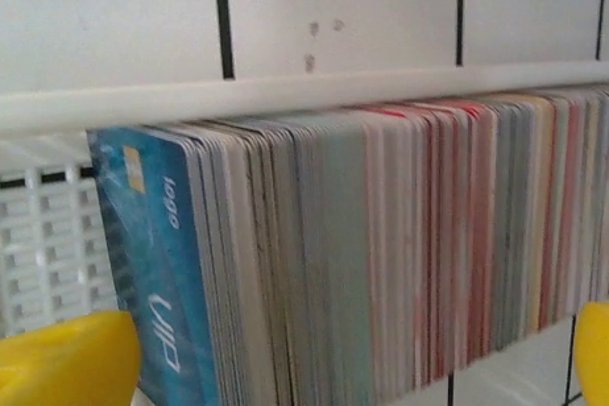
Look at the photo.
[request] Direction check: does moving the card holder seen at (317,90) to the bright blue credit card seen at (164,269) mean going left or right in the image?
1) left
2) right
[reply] 1) left
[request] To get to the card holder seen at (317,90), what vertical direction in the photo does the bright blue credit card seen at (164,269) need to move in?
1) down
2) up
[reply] 2) up
